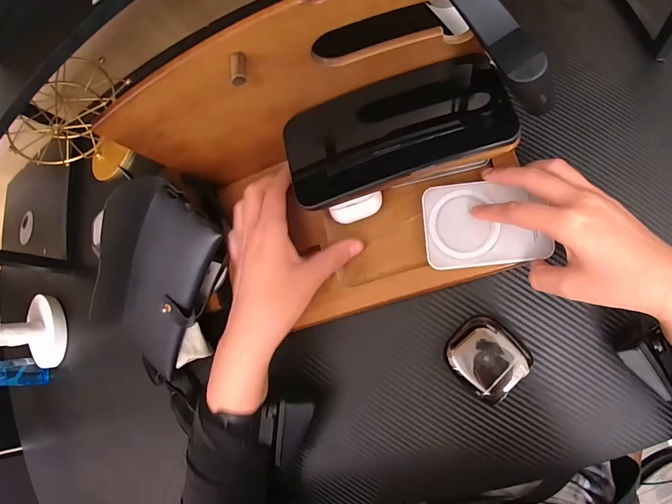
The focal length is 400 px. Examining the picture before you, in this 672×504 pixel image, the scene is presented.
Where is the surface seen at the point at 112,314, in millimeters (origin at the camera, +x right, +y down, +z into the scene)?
(-214, 50, 331)

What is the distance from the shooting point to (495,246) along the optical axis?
271mm

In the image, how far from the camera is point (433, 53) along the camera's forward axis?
24.7 cm

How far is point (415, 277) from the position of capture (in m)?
0.31

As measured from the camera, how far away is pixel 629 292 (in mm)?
184

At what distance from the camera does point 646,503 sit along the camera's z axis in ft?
2.40

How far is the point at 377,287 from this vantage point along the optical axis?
0.32m

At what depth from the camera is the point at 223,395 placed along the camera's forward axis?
10.59 inches

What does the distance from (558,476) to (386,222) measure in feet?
1.03

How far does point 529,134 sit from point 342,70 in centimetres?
17.2

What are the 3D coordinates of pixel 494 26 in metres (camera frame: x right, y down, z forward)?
(0.074, -0.121, 0.173)

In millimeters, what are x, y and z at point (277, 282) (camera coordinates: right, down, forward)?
(-41, 21, 274)

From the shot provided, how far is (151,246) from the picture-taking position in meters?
0.30

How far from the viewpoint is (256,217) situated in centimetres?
29.4
